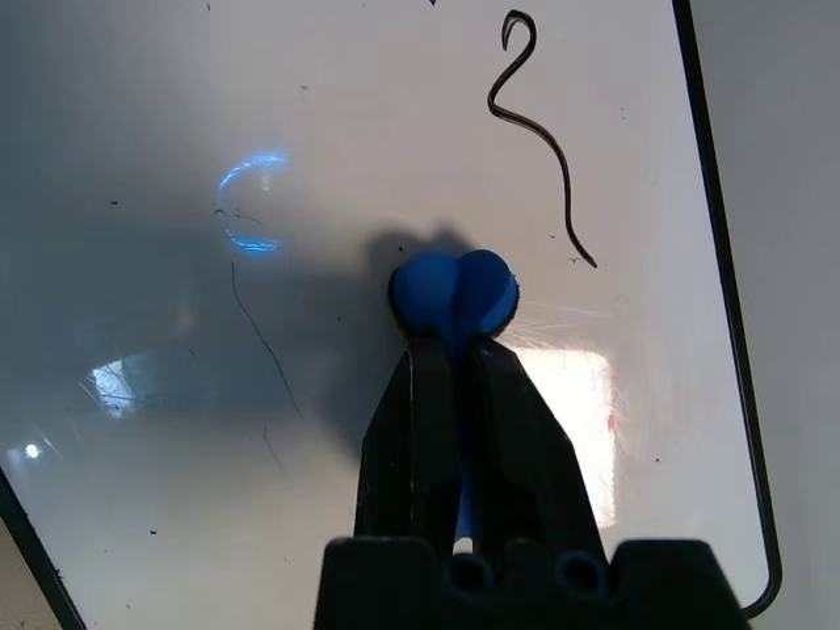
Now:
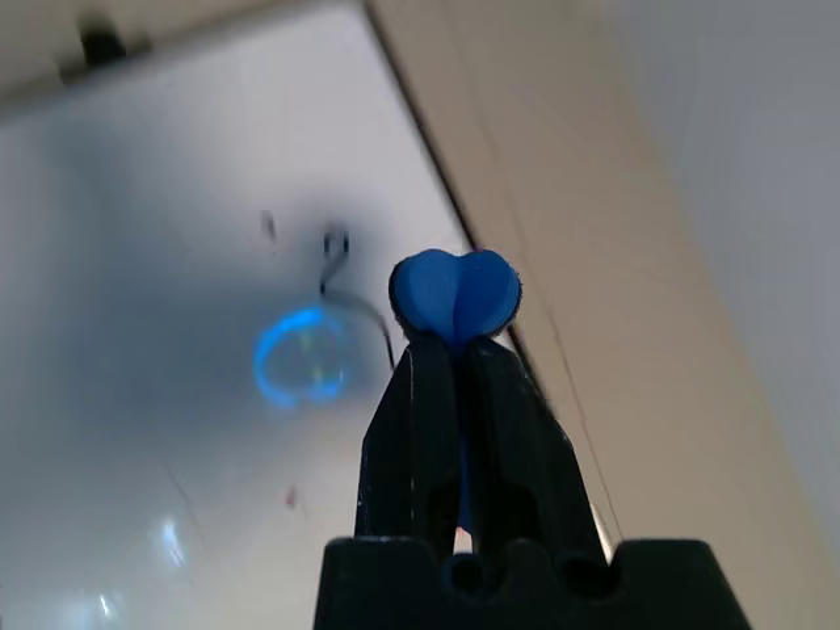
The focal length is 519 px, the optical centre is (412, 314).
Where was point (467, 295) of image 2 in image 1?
moved
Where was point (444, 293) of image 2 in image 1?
moved
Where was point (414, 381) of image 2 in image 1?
on the gripper
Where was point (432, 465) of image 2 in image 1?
on the gripper
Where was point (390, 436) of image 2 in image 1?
on the gripper
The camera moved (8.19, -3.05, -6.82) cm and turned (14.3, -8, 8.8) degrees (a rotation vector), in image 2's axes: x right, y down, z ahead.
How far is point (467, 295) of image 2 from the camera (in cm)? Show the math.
Same point in image 1: it moved, so can't triangulate
Depth ≈ 12.0 cm
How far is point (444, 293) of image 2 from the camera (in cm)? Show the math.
Same point in image 1: it moved, so can't triangulate
Depth ≈ 12.0 cm
